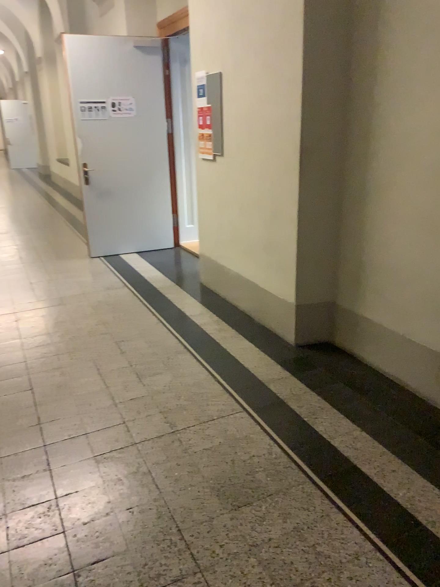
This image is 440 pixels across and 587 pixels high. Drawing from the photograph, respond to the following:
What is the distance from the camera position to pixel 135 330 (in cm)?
368

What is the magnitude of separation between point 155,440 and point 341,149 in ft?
6.67

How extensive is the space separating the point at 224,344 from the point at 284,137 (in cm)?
143

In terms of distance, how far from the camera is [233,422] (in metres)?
2.54

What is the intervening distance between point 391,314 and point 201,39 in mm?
2694

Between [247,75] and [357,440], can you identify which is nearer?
[357,440]

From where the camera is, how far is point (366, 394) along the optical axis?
9.00 feet

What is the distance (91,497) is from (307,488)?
2.97 feet

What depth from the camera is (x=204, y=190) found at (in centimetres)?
425

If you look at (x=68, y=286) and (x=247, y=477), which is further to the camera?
(x=68, y=286)

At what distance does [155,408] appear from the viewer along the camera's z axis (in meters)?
2.67

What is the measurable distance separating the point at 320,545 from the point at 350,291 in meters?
1.70

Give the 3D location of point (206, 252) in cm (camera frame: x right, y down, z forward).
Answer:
(-12, -32, 451)

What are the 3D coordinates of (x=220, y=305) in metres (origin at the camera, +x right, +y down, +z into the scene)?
(0.01, 0.15, 4.14)

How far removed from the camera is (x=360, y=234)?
2.97 m

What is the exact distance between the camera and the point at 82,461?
2260mm

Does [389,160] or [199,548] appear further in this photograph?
[389,160]

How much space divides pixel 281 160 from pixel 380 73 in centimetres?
77

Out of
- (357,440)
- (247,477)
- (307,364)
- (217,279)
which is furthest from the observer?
(217,279)

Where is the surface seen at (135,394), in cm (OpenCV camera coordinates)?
(-48, 62, 281)

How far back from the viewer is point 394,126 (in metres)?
2.58

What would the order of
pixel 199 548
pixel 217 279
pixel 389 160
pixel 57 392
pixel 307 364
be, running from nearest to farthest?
pixel 199 548 → pixel 389 160 → pixel 57 392 → pixel 307 364 → pixel 217 279

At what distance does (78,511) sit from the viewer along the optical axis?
1964 mm
